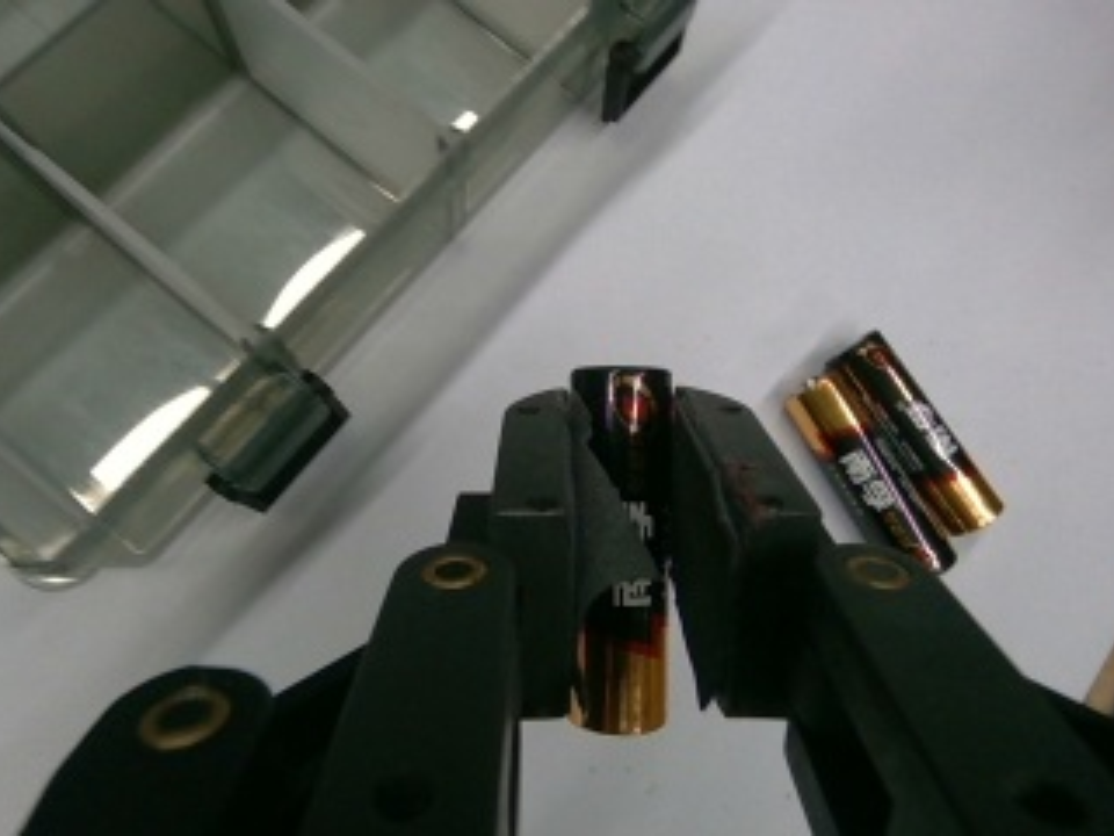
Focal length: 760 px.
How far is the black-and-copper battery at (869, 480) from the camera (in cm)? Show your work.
True size ≈ 1.2 cm
Edge pixels: (844, 497), (891, 467)
Size in pixels = √((891 − 844)² + (497 − 467)²) = 56 px
Depth = focal length × true size / size in pixels = 760 × 1.2 / 56 = 16.3 cm
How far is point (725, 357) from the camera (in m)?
0.177
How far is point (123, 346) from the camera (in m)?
0.158
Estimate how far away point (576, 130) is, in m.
0.183
